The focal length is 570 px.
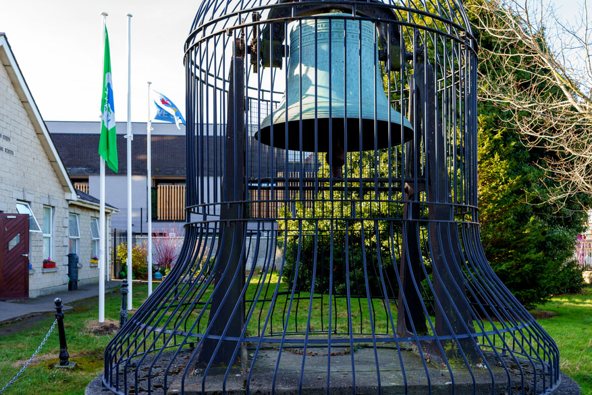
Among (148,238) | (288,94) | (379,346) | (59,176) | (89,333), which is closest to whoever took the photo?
(288,94)

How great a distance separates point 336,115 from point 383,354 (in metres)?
2.34

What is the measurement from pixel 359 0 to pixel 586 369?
194 inches

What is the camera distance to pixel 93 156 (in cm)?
3201

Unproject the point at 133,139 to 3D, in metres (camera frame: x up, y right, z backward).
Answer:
(3.11, -8.96, -33.47)

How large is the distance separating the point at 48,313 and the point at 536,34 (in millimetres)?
11206

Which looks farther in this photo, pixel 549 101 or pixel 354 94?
pixel 549 101

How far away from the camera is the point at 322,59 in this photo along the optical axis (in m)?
4.19

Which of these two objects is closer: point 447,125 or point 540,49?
point 447,125

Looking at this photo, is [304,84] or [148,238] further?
[148,238]

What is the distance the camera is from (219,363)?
4077 millimetres

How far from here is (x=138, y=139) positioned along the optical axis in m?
33.0

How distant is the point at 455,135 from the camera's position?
4118 millimetres

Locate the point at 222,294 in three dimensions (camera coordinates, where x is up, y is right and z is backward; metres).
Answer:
(-0.66, -0.49, -3.85)

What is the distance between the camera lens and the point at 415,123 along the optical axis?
3.89m

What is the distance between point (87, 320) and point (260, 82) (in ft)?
28.3

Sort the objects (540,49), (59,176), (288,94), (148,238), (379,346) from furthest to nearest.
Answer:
(59,176) → (148,238) → (540,49) → (379,346) → (288,94)

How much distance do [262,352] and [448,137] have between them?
8.36ft

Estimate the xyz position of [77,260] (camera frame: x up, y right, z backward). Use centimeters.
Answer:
(-227, -753, -2059)

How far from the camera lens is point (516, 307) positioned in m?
3.98

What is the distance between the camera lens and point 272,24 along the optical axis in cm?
407

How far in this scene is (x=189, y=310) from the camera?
155 inches

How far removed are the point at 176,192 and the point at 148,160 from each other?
14.0m
